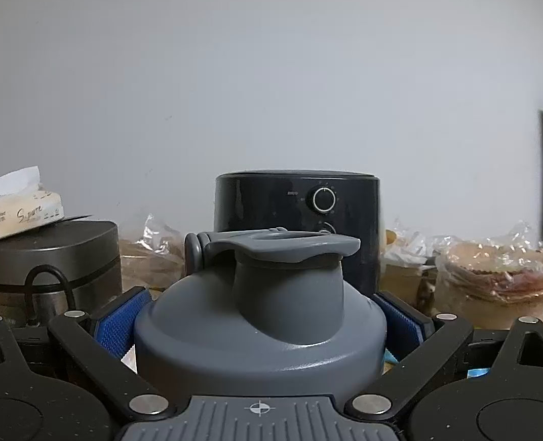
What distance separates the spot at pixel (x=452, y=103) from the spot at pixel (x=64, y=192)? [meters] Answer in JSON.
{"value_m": 1.182}
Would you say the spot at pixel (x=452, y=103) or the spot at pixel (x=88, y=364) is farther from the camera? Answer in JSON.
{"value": "spot at pixel (x=452, y=103)"}
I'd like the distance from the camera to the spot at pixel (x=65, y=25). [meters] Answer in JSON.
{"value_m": 0.805}
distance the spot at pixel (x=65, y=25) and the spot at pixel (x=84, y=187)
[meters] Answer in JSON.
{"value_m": 0.451}
